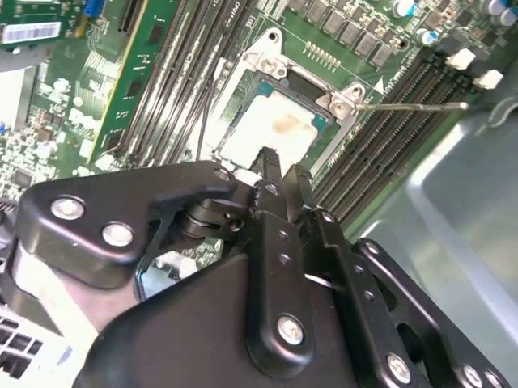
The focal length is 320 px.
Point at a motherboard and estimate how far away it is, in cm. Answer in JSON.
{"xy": [157, 82], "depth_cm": 17.8}
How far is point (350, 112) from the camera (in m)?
0.186
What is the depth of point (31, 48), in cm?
13.7
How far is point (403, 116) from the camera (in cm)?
18.7
